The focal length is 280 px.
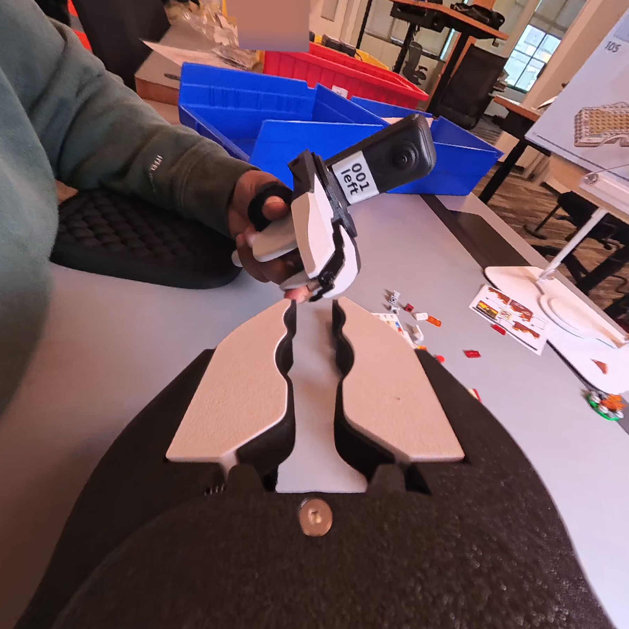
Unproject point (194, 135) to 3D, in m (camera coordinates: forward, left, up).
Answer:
(0.295, 0.124, 0.185)

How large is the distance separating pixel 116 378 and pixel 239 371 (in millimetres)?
169

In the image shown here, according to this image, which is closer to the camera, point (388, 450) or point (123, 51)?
point (388, 450)

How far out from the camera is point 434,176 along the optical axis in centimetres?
57.3

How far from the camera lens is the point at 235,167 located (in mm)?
282

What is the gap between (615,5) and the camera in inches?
123.17

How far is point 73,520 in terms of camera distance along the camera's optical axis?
0.052 metres

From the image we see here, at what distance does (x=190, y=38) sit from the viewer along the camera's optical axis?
92.8 cm

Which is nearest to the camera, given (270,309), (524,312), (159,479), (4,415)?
(159,479)

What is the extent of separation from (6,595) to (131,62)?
121.9 centimetres

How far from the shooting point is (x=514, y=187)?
12.475ft

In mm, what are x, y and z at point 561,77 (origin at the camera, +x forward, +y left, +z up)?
(3547, -3068, 2943)

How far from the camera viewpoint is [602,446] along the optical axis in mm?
273

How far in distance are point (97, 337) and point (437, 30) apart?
367.8cm

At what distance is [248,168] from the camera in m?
0.280

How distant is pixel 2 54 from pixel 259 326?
318 millimetres

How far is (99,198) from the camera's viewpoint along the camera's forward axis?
29.9cm

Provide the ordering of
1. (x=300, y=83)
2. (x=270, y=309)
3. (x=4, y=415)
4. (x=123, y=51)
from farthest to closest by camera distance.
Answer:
1. (x=123, y=51)
2. (x=300, y=83)
3. (x=4, y=415)
4. (x=270, y=309)

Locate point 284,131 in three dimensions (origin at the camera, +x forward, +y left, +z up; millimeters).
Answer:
(376, 39, 241)

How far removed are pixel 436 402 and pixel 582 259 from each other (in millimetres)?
3641

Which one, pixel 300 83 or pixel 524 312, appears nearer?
pixel 524 312

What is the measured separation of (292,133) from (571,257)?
266.7 cm

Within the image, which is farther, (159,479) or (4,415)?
(4,415)
